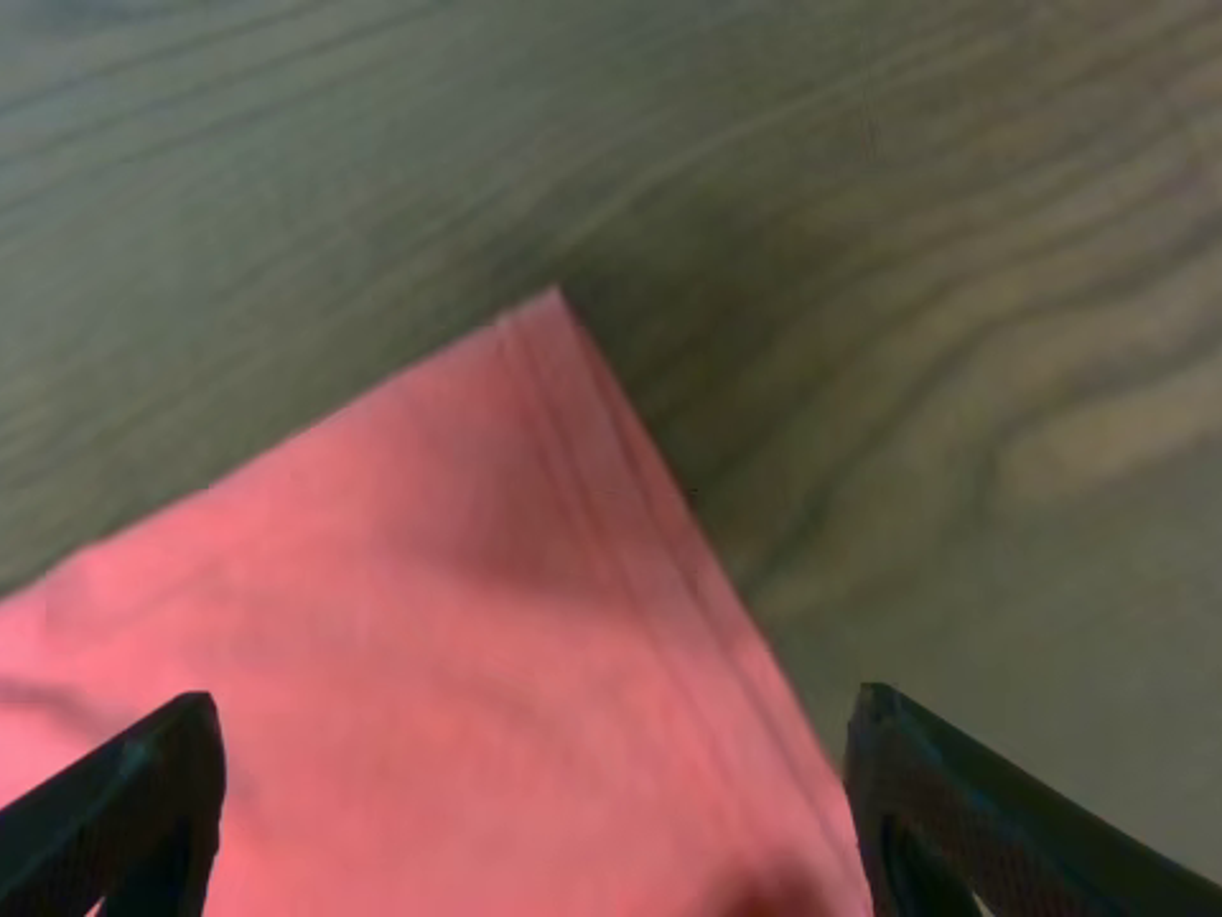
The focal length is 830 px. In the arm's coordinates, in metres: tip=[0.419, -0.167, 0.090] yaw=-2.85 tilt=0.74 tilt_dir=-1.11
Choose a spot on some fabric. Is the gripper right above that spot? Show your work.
Fabric: pixel (441, 602)
Spot straight below the gripper: (592, 737)
Error right in the image ≈ -0.036 m
Error up in the image ≈ 0.031 m
Image right, in the arm's axes = (cos(yaw), sin(yaw)) = (cos(-2.85), sin(-2.85)) = (-0.958, -0.287)
Image up, in the arm's axes = (-sin(yaw), cos(yaw)) = (0.287, -0.958)
Move = error right × image right + error up × image up = -0.036 × (-0.958, -0.287) + 0.031 × (0.287, -0.958) = (0.043, -0.019) m
Target = tip + move = (0.419, -0.167) + (0.043, -0.019) = (0.462, -0.186) m
Length of the move = √(0.043² + (-0.019)²) = 0.047 m
Lined up (within 0.02 m)? 0.047 ≥ 0.02, so no
